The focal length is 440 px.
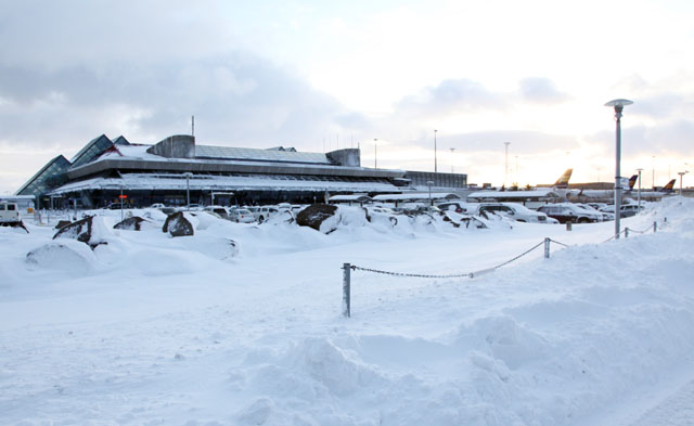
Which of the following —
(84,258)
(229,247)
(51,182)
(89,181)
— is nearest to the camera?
(84,258)

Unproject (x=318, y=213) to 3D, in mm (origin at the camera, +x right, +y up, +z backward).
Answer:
(-1177, 0, -17844)

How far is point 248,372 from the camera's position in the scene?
13.6ft

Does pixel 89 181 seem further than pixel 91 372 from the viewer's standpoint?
Yes

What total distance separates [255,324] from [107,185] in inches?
2122

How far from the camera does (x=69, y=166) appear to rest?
79.7m

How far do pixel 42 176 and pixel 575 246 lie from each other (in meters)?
89.4

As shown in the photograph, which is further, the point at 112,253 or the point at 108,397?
the point at 112,253

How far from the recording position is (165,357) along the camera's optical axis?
473 cm

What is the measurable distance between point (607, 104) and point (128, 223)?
1688 cm

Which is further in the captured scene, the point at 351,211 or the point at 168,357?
the point at 351,211

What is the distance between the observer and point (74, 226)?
1230 cm

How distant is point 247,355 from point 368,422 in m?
1.61

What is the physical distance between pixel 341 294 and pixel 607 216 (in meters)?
33.4

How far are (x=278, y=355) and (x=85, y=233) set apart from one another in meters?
9.56

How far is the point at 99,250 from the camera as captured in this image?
10.6 metres

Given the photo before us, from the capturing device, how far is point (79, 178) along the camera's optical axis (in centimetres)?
7175

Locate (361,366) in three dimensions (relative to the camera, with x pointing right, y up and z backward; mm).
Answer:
(138, -1447, -4094)

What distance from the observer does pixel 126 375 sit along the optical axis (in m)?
4.23

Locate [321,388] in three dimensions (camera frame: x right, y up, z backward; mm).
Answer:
(-222, -1532, -3799)

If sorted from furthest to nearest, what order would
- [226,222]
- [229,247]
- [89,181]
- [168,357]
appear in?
[89,181] > [226,222] > [229,247] > [168,357]

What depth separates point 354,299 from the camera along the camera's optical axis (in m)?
7.43

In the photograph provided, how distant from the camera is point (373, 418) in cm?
353
